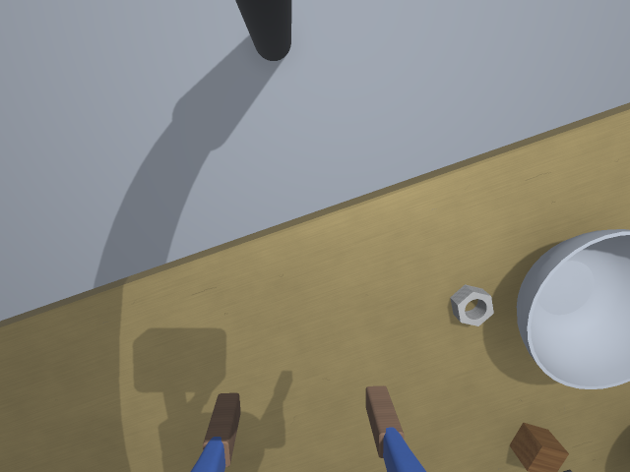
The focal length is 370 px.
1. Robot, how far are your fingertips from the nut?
It measures 25.4 centimeters.
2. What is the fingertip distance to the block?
I'd put it at 35.0 centimeters.
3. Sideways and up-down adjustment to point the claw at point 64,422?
Just 23.5 centimeters to the left and 16.1 centimeters down.
